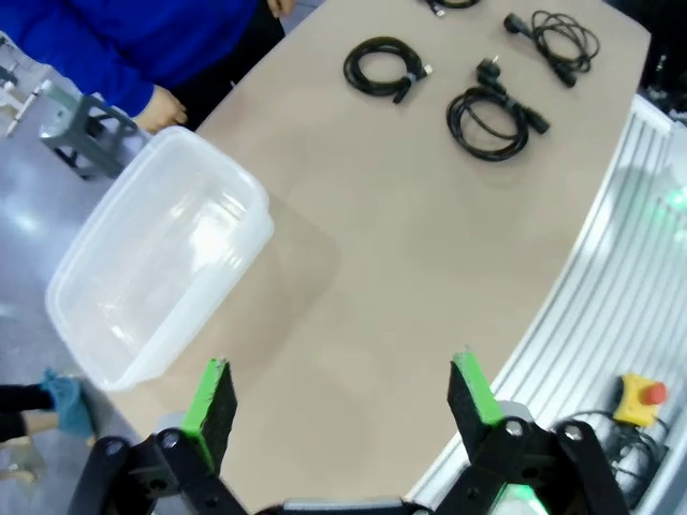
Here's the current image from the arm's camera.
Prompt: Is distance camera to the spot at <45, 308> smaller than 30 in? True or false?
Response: False

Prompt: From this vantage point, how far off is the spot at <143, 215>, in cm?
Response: 53.0

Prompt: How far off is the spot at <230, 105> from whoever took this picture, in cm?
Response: 61.5

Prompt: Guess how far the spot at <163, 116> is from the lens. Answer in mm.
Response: 649

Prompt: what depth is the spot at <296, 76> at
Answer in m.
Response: 0.608

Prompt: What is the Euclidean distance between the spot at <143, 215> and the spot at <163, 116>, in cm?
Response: 24.3

